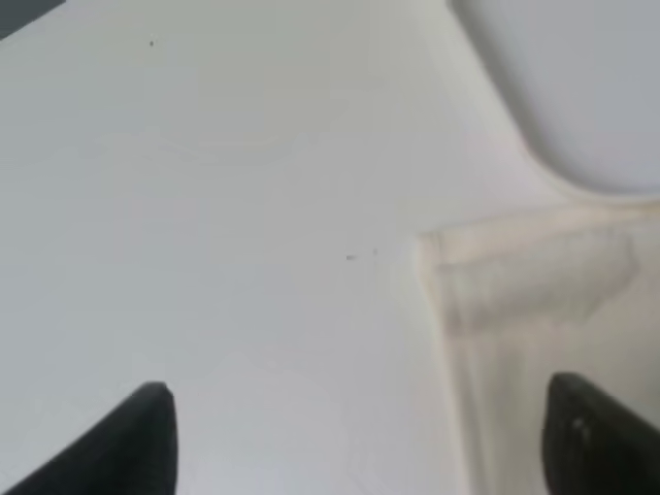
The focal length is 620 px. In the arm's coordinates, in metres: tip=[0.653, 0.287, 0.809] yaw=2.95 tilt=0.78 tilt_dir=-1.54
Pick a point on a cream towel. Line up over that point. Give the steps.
Cream towel: pixel (539, 294)
Spot straight below the gripper: (404, 433)
Gap right in the picture ≈ 0.046 m
Gap up in the picture ≈ 0.042 m
Picture right, in the arm's axes = (cos(yaw), sin(yaw)) = (cos(2.95), sin(2.95)) = (-0.982, 0.190)
Picture up, in the arm's axes = (-sin(yaw), cos(yaw)) = (-0.190, -0.982)
Move = gap right × picture right + gap up × picture up = 0.046 × (-0.982, 0.190) + 0.042 × (-0.190, -0.982) = (-0.053, -0.033) m
Goal = tip + move = (0.653, 0.287) + (-0.053, -0.033) = (0.600, 0.254) m
Length of the move = √((-0.053)² + (-0.033)²) = 0.062 m
Lined up already (within 0.02 m)? 0.062 ≥ 0.02, so no
